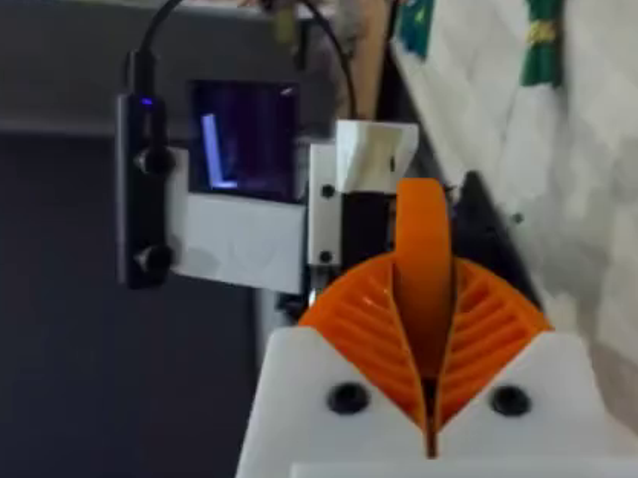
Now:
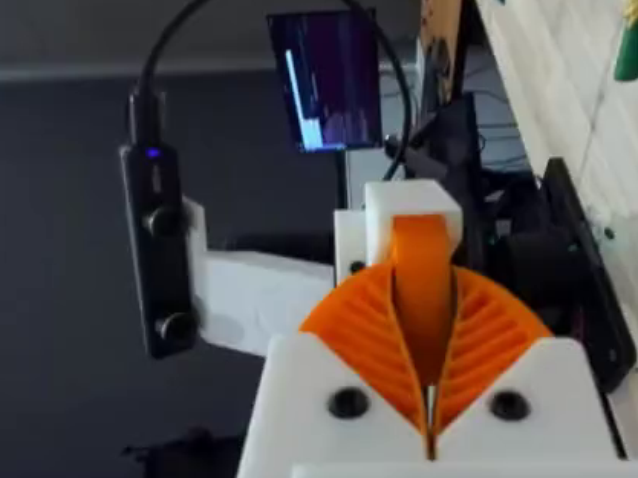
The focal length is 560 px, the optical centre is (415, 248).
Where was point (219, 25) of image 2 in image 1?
hidden
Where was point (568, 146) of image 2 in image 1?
[482, 160]
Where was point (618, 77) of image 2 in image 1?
[522, 83]
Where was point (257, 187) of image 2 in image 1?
hidden
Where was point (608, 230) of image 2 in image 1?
[517, 216]
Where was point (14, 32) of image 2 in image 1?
out of view
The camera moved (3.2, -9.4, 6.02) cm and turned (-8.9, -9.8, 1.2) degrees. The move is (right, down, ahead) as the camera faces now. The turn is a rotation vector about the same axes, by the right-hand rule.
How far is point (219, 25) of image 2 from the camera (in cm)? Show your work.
Same point in image 1: hidden, so can't triangulate
Depth by eye: about 309.6 cm
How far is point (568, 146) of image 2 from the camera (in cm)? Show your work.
Same point in image 1: (482, 160)
Lens distortion: small
Without the rotation = (482, 160) rotated by (8.9, 9.8, -1.2) degrees = (584, 60)
Disparity in y = 60 - 146 = -86 px
Pixels from centre = 60 - 248 = -188 px
Depth = (focal length * move down - pixels from centre * move ahead) / disparity = (560 * (-9.4) - (-188) * 6.02) / (-86) = (-5264 - (-1131.76)) / (-86) = -4132.24 / (-86) = 48.0 cm
